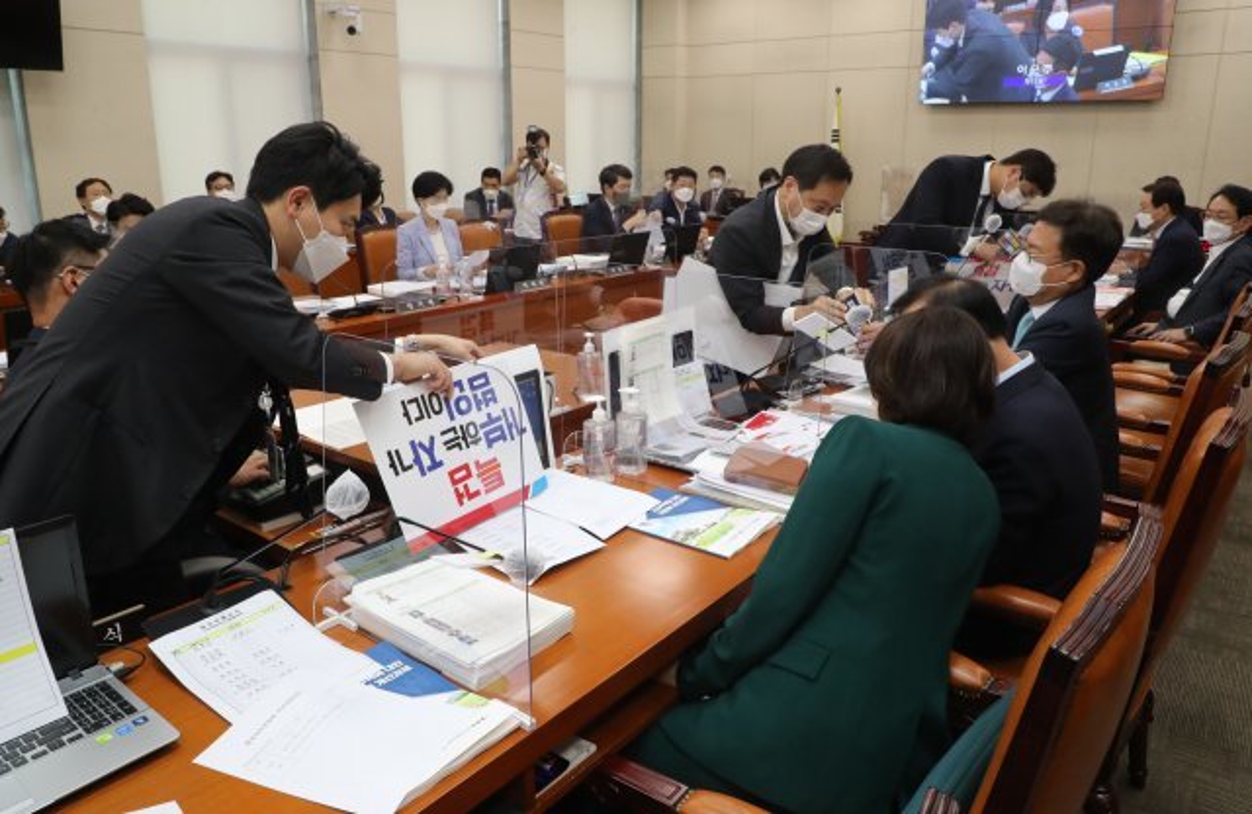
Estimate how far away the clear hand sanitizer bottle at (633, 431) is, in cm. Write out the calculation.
Opposite edges: (631, 386), (631, 475)
True span ≈ 21.5 cm
Span in the image = 475 - 386 = 89 px
Focal length ≈ 870 px
Distance from the camera = focal length × true span / span in the image = 870 × 21.5 / 89 = 210.2 cm
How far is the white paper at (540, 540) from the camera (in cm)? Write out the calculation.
Opposite edges: (459, 535), (603, 545)
True span ≈ 26.9 cm
Span in the image = √((603 - 459)² + (545 - 535)²) = 144 px
Distance from the camera = focal length × true span / span in the image = 870 × 26.9 / 144 = 162.5 cm
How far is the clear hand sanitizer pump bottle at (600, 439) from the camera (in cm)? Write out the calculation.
Opposite edges: (599, 396), (598, 480)
True span ≈ 19.5 cm
Span in the image = √((599 - 598)² + (480 - 396)²) = 84 px
Distance from the camera = focal length × true span / span in the image = 870 × 19.5 / 84 = 202.0 cm
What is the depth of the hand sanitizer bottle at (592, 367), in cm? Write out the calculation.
Opposite edges: (590, 332), (591, 402)
True span ≈ 17.6 cm
Span in the image = √((591 - 590)² + (402 - 332)²) = 70 px
Distance from the camera = focal length × true span / span in the image = 870 × 17.6 / 70 = 218.7 cm
